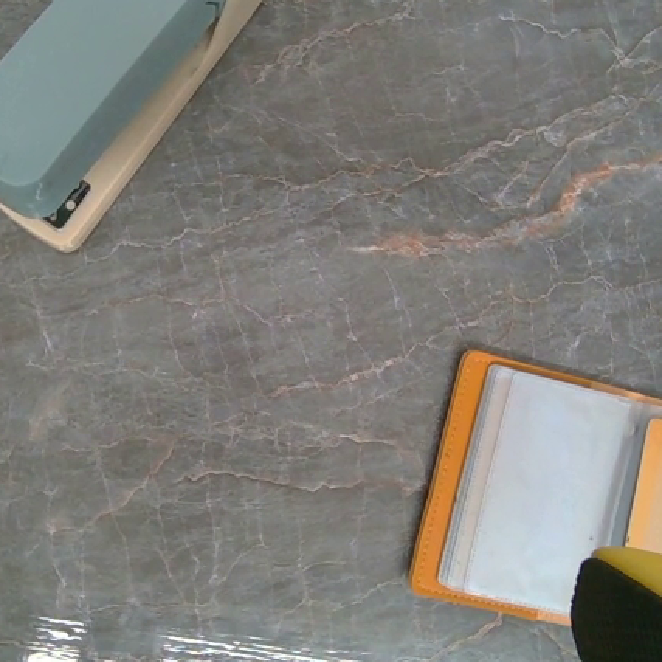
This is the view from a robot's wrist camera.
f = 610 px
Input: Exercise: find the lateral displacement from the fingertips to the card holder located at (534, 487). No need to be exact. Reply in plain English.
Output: Should be 107 mm right.
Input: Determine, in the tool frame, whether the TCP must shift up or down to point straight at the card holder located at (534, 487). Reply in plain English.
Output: You'd move down.
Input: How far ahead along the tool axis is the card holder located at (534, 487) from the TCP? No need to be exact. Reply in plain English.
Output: The card holder located at (534, 487): 135 mm.
